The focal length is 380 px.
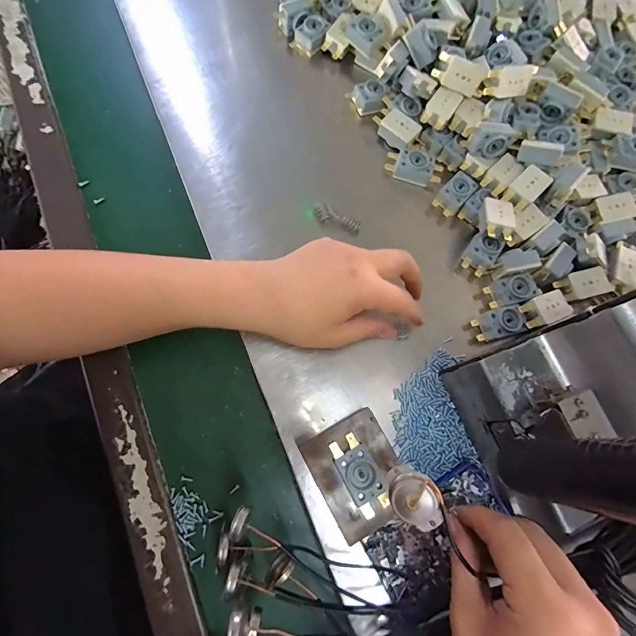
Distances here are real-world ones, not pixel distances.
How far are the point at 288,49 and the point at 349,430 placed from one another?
437 millimetres

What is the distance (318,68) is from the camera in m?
0.45

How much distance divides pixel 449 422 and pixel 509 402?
76 mm

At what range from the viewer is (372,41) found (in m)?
0.41

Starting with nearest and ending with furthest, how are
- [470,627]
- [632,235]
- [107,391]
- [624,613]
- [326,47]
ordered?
[470,627], [624,613], [107,391], [632,235], [326,47]

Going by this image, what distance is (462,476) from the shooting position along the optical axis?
1.035 ft

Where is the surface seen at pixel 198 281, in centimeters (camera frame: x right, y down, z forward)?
(-9.1, -2.7, 29.1)

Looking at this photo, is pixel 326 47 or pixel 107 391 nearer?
pixel 107 391

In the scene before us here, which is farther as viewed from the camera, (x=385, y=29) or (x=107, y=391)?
(x=385, y=29)

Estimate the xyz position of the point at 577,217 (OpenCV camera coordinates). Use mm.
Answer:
(264, -102, 389)

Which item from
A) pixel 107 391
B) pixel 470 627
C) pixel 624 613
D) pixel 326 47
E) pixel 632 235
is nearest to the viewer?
pixel 470 627

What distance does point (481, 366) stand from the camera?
0.890ft

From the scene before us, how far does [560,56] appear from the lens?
406 mm

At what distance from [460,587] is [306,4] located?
0.56 metres

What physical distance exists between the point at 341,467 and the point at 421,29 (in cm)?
43.6

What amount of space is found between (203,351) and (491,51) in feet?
1.43

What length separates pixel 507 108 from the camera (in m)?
0.39

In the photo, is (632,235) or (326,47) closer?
(632,235)

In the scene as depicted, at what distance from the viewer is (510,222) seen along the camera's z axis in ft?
1.16

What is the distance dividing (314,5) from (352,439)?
47.2cm

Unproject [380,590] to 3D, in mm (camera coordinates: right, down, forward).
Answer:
(50, 219, 308)

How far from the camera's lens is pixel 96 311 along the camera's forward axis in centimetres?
28.6

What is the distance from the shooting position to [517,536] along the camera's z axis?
0.662 ft
